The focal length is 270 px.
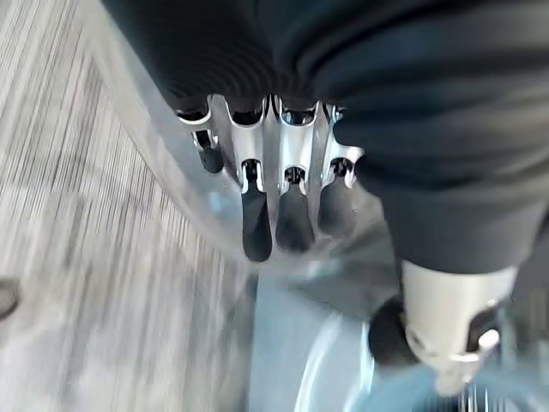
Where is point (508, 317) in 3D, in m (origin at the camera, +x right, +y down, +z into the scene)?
(0.144, 0.061, 0.171)

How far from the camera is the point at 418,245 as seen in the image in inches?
2.69

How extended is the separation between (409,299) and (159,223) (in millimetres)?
536

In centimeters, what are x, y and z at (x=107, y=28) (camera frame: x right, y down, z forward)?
(-36.5, -40.4, 55.9)

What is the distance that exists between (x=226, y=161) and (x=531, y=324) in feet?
0.693

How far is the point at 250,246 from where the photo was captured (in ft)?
0.491

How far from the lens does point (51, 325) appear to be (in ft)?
1.404

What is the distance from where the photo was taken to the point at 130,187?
52.3cm

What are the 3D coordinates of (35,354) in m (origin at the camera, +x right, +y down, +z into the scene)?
(-0.383, 0.207, 0.412)

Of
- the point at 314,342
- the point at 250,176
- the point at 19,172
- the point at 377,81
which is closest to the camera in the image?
the point at 377,81

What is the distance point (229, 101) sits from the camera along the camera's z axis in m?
0.094

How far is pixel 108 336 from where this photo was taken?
46.0cm

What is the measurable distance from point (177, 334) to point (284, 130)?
51.2cm

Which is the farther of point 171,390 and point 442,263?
point 171,390

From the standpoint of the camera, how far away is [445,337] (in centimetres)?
7.2

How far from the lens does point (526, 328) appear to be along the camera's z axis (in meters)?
0.160

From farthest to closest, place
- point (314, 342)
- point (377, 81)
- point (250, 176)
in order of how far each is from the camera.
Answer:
point (314, 342) → point (250, 176) → point (377, 81)

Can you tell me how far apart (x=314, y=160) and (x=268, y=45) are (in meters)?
0.087

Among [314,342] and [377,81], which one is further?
[314,342]

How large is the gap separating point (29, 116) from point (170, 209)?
281mm

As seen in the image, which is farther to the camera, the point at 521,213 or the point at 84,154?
the point at 84,154

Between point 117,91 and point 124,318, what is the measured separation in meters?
0.446

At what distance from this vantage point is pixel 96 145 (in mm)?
510
